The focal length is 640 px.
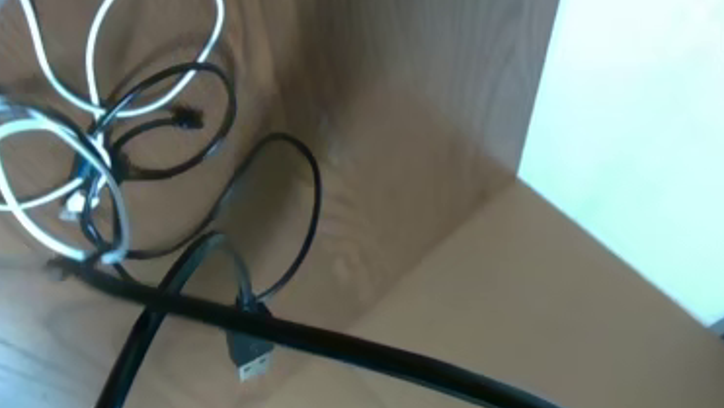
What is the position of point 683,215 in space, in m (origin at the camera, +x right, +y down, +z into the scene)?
(0.383, 0.016, 0.799)

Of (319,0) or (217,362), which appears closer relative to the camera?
(319,0)

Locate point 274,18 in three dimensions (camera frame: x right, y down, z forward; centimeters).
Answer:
(-5.6, -11.5, 40.4)

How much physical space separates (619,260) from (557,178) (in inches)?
6.20

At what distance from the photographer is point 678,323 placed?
93.3 centimetres

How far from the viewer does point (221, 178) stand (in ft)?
1.566

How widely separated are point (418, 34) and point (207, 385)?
1.568ft

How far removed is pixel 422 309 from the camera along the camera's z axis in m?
0.986

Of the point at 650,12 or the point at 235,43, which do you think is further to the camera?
the point at 650,12

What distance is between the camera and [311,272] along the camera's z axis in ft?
2.408

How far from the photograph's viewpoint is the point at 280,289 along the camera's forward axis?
2.289ft

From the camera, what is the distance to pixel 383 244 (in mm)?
846

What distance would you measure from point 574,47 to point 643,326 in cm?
43.6

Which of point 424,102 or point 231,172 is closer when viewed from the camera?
point 231,172

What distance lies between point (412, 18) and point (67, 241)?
31.1cm

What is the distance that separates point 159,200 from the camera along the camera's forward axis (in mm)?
442

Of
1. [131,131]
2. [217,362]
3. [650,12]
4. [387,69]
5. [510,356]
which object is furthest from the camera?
[510,356]

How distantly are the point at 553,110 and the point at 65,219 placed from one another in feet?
2.125

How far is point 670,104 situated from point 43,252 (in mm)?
612

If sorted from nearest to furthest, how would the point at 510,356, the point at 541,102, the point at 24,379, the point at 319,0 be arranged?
the point at 319,0 < the point at 24,379 < the point at 541,102 < the point at 510,356

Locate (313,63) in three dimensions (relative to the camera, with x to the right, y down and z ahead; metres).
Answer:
(-0.037, -0.100, 0.465)

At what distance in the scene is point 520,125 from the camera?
891 millimetres

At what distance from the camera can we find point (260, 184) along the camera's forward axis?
20.69 inches
